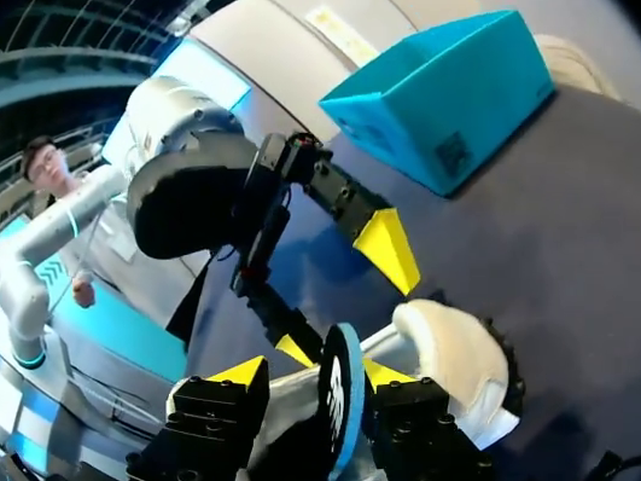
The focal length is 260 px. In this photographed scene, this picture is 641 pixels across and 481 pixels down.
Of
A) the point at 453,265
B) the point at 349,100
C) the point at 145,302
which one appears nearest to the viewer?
the point at 453,265

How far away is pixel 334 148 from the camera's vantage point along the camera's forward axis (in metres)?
0.684

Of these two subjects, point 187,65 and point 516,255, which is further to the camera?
point 187,65

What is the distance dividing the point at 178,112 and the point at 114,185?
49.8 cm

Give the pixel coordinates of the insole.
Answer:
(341, 393)

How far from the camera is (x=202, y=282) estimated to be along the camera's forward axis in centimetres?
90.7

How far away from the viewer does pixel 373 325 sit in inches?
9.55

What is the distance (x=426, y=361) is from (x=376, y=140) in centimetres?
34.9

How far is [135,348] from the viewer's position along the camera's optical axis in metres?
1.822

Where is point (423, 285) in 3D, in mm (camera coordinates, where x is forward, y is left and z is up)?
(231, -100, -42)

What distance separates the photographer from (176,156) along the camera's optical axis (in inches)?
4.91

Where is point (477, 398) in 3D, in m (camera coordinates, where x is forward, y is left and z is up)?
(0.069, -0.061, -0.058)

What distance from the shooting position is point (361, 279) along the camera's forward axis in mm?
298

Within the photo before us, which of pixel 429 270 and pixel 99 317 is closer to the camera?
pixel 429 270

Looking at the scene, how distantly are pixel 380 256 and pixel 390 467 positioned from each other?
0.087 m

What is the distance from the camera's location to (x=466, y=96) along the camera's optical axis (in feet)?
0.698

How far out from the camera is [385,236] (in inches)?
4.43

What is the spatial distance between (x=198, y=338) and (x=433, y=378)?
2.078 ft
